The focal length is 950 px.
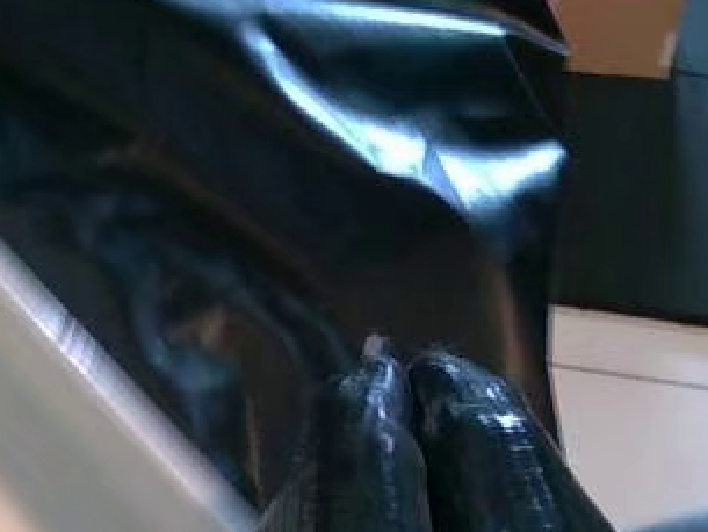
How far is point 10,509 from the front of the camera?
0.473 feet

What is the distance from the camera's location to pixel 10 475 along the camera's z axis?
14.6 centimetres

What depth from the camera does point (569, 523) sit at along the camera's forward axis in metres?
0.069

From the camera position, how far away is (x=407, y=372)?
94mm

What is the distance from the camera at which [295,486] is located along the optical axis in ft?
0.240
